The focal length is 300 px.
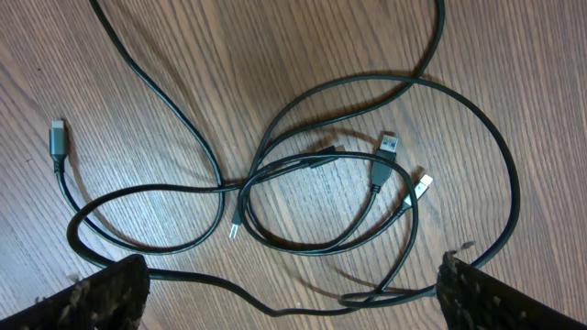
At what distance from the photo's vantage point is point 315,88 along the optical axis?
23.2 centimetres

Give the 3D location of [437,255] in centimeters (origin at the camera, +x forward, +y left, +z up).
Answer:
(27.0, -13.1, -8.1)

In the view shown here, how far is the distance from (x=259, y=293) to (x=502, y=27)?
0.302 meters

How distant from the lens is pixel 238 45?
22.6 centimetres

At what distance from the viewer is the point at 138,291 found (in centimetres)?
9.0

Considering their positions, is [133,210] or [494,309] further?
[133,210]

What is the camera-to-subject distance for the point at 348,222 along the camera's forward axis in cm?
26.2

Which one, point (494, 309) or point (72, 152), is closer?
point (494, 309)

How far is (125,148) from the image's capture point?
0.249m

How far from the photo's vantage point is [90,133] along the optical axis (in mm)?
246

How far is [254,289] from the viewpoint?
0.926 ft

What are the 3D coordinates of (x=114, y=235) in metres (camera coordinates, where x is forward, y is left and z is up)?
(0.270, 0.165, -0.063)

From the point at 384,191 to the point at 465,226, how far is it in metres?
0.082

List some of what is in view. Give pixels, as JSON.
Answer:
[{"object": "cables", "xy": [303, 165]}]

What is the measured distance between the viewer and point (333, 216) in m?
0.261

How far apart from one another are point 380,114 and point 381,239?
11.2 cm

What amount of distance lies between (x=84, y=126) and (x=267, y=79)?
0.514 feet

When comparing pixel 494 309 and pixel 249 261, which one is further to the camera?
pixel 249 261
